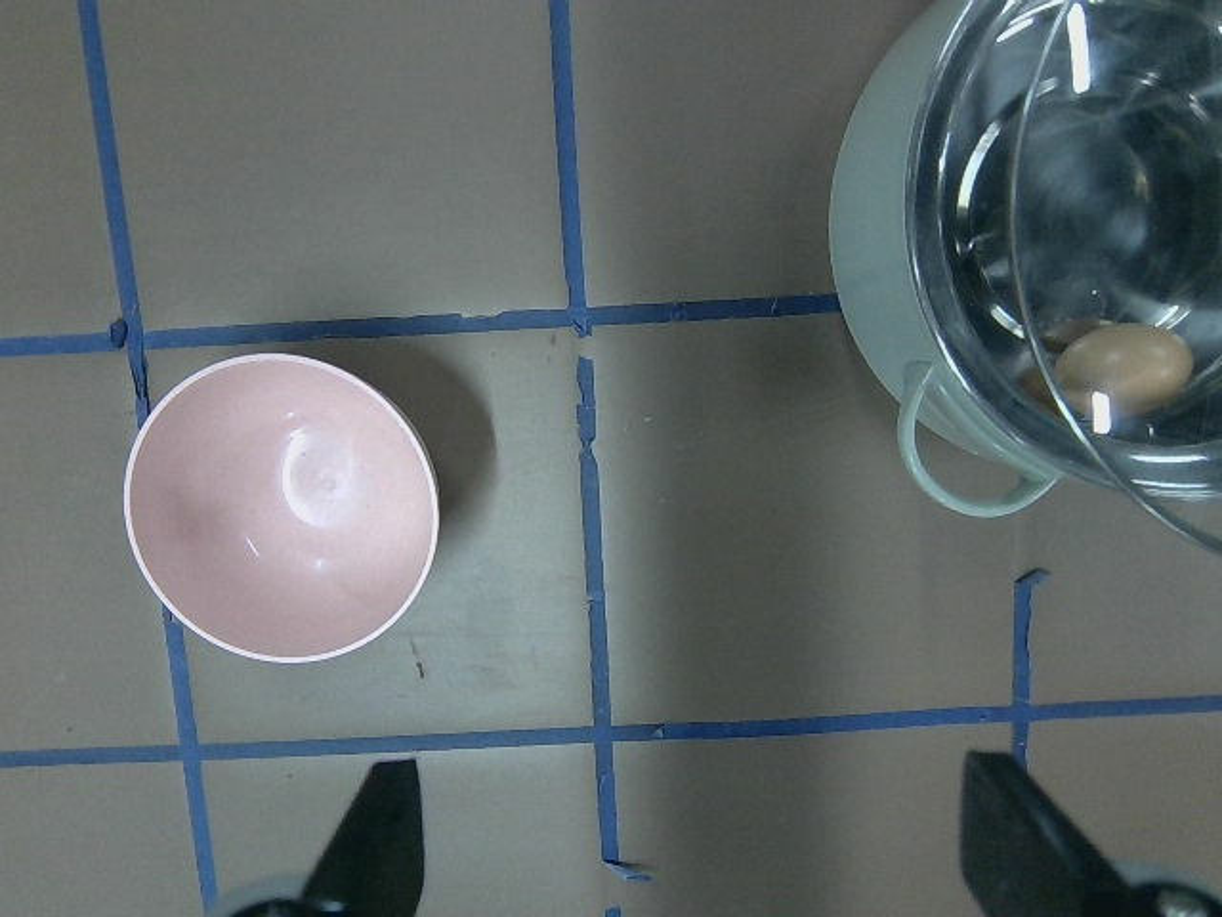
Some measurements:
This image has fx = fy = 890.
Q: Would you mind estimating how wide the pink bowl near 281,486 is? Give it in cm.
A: about 14.7 cm
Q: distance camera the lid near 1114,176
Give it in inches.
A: about 16.4 in
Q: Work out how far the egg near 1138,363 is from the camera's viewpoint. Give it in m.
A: about 0.359 m
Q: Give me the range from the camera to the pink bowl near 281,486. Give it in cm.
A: about 47.5 cm
